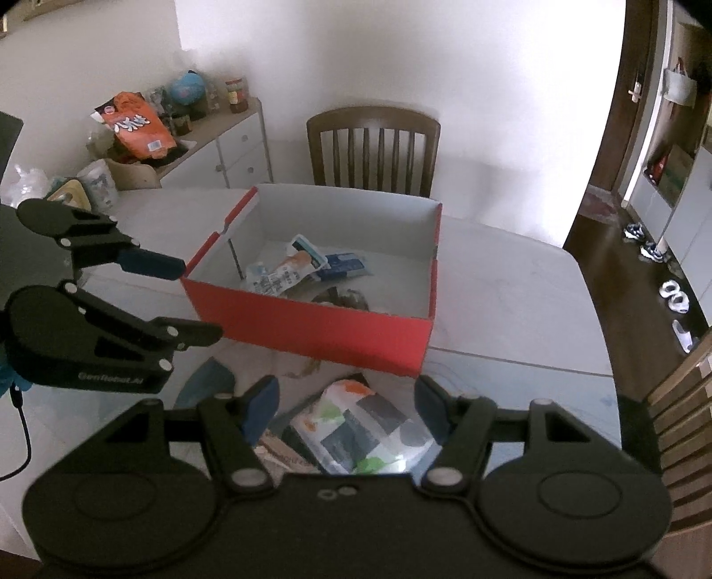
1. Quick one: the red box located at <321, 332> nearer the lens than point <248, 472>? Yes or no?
no
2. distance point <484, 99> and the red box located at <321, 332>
Straight line: 101 centimeters.
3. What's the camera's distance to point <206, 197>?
Its depth is about 67 centimeters.
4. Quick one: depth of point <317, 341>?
Somewhere near 36 centimeters.
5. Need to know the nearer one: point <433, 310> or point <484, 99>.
Point <433, 310> is closer to the camera.
